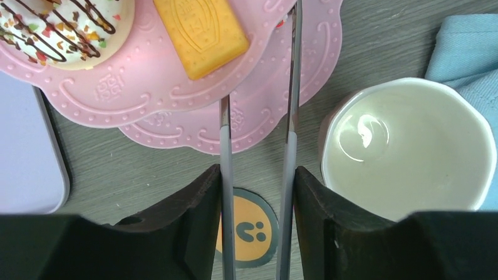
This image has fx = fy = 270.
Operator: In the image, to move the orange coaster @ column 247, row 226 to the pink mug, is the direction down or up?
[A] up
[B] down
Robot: A
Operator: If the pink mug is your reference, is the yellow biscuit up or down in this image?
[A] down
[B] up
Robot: B
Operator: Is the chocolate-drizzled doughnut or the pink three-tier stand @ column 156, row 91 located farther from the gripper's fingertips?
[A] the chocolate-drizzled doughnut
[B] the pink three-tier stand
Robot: A
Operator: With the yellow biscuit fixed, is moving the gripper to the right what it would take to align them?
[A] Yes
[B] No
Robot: B
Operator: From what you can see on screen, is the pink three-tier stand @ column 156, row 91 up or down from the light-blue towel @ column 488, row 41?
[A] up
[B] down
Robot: B
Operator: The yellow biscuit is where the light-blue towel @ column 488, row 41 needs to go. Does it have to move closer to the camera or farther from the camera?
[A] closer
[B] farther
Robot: A
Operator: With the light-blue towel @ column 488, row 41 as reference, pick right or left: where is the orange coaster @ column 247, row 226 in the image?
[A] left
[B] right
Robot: A
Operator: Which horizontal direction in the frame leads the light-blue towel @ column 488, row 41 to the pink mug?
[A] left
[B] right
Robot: A
